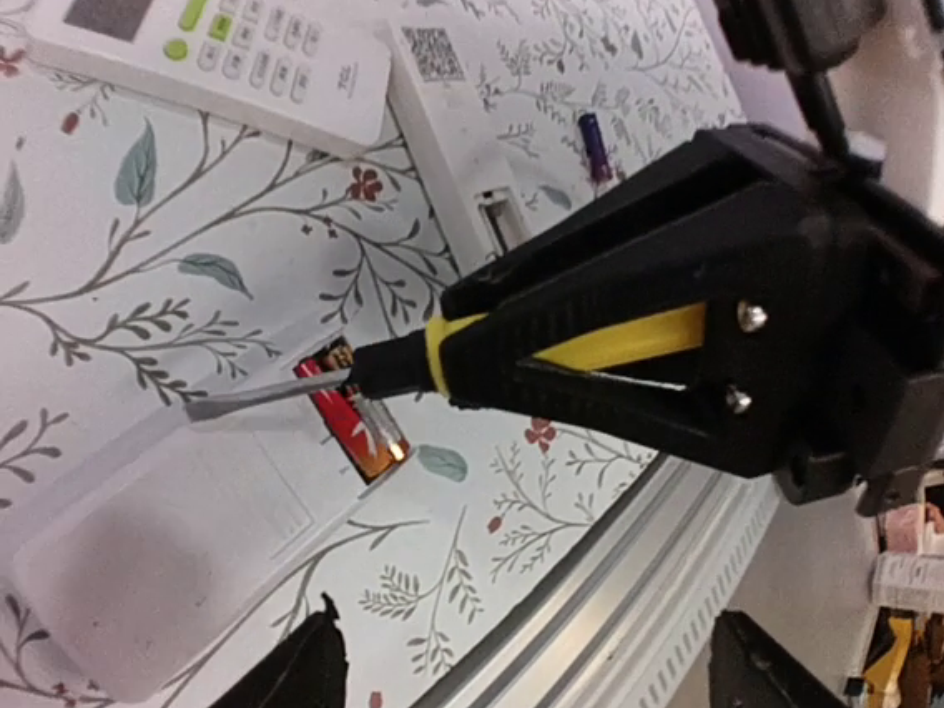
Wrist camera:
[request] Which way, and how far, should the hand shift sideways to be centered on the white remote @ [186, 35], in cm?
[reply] left by 11.5 centimeters
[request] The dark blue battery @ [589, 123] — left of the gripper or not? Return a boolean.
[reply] false
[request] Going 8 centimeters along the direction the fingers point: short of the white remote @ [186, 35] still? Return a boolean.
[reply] true
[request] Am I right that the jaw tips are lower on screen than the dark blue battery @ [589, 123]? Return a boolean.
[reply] true
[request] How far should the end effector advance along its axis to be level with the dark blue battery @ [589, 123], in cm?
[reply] 28.5 centimeters
